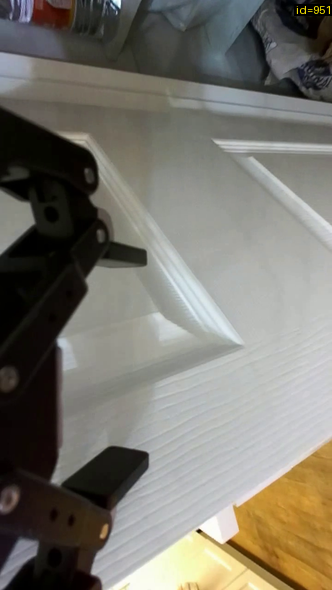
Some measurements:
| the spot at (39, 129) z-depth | 8.6 cm |
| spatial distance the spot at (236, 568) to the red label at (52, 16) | 254.1 cm |
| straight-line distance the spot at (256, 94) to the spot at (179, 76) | 23.4 cm |
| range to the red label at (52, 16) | 59.6 cm |
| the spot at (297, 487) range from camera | 164.1 cm |
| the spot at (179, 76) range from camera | 82.7 cm |
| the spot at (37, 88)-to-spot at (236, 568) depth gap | 151.1 cm |
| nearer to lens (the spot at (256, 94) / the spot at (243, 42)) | the spot at (256, 94) |
